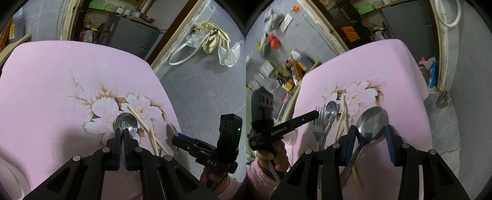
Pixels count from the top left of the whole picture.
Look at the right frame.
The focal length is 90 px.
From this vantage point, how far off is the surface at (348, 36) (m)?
~1.095m
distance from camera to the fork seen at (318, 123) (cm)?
~18.8cm
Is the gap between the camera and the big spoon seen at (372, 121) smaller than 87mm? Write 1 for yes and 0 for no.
0
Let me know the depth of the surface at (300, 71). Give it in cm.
~60.3cm
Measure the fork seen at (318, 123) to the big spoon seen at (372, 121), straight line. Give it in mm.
~138mm
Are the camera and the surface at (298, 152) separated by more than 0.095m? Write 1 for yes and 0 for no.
1
